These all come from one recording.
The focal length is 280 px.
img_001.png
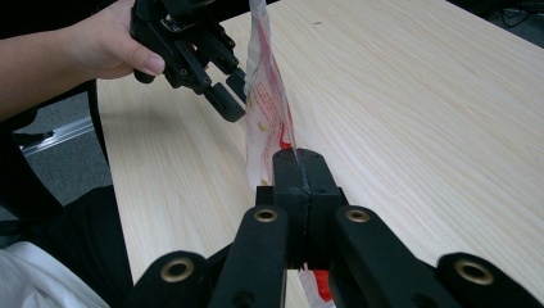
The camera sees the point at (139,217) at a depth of 30.3 cm.
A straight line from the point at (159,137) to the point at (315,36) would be 29.0 cm long.
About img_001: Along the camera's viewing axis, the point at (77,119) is 125.3 cm out.
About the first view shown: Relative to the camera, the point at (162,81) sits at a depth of 42.7 cm.
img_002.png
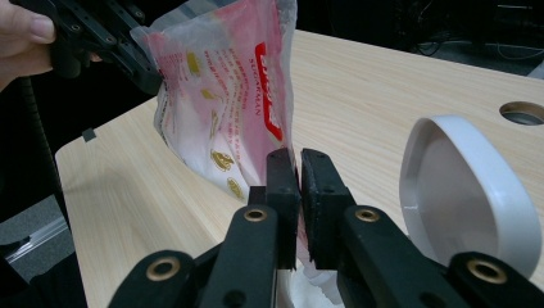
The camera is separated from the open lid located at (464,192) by 11.2 cm.
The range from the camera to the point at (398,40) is 155.4 cm.
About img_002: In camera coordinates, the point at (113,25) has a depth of 24.0 cm.
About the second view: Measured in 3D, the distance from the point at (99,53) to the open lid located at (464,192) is 25.0 cm.
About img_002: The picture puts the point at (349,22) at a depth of 147.9 cm.
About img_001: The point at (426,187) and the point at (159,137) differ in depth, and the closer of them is the point at (426,187).
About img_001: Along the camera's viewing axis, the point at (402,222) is 27.3 cm out.
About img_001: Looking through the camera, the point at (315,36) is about 45.2 cm away.
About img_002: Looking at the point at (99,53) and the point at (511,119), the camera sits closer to the point at (99,53).
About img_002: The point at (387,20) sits 142.4 cm from the camera.
